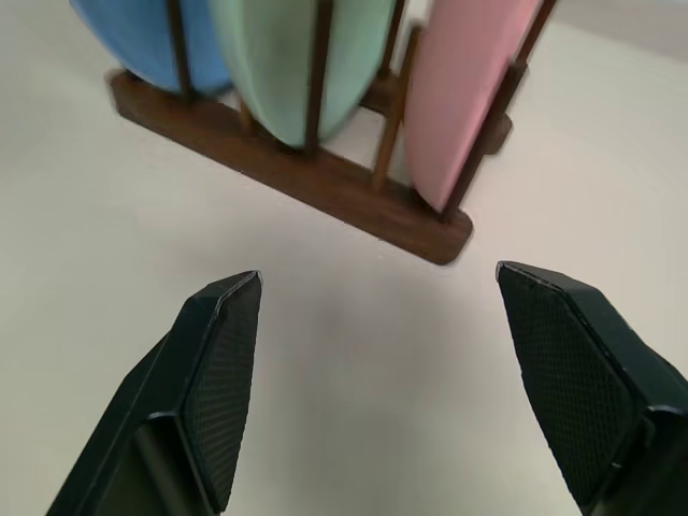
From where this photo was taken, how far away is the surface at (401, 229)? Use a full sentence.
The surface at (401, 229) has a depth from the camera of 0.206 m.
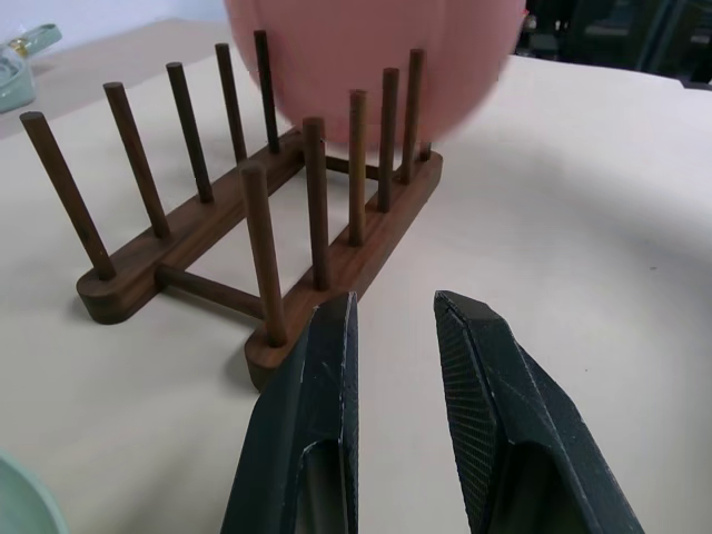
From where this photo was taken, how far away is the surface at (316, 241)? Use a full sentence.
The surface at (316, 241) has a depth from the camera of 0.188 m.
